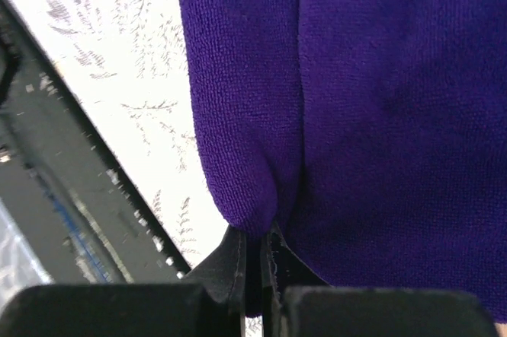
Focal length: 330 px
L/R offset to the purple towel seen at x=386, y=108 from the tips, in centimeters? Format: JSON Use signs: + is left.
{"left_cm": -4.9}
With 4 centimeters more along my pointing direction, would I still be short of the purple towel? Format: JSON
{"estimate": false}
